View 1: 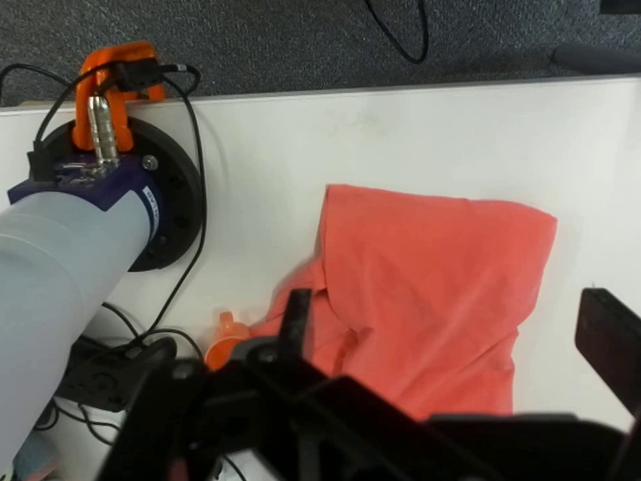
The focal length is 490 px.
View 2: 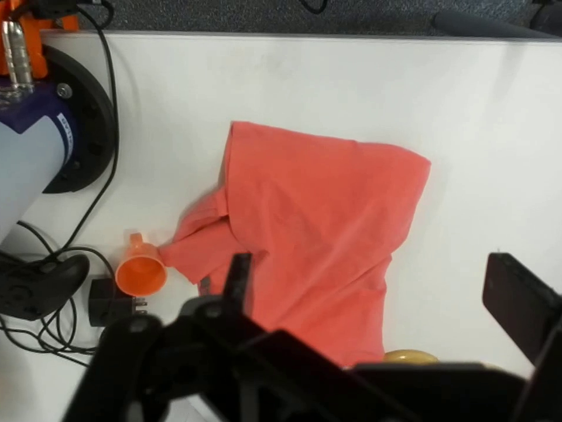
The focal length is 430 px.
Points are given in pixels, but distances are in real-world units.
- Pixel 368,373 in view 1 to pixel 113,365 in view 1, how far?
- 27.2 cm
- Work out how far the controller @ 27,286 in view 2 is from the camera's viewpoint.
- 49.7 cm
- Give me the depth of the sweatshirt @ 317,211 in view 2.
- 49.8 cm
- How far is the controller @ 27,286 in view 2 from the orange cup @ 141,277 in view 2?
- 12.6 cm
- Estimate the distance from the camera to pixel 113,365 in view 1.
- 53.2 cm
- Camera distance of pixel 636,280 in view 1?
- 53.1 cm
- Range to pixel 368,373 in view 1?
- 53.4 cm
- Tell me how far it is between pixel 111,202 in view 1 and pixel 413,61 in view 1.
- 95.2 cm
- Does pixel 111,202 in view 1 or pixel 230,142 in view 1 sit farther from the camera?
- pixel 230,142 in view 1
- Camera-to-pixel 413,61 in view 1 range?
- 116.4 cm
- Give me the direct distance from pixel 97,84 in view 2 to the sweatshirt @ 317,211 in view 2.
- 26.8 cm
